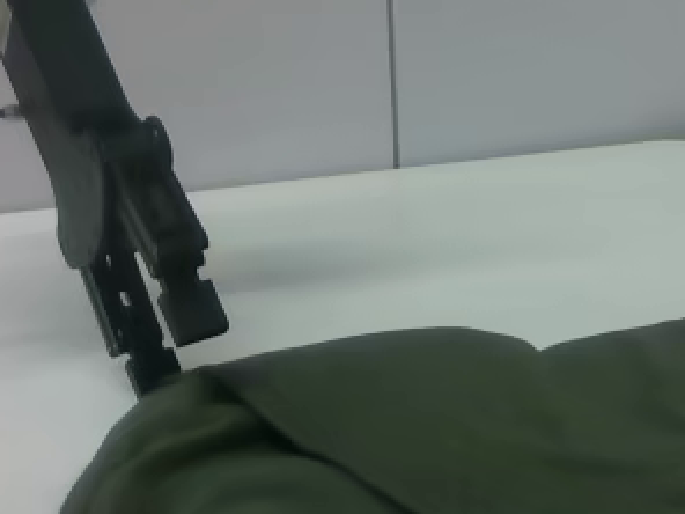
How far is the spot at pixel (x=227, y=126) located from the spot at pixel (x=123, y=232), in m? 0.338 m
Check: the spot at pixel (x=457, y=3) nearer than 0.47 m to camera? no
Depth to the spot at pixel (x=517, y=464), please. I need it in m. 0.455 m
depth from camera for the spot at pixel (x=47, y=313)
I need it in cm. 66.1 cm
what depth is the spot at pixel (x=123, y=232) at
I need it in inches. 21.0 in
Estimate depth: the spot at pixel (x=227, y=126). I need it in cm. 86.5 cm
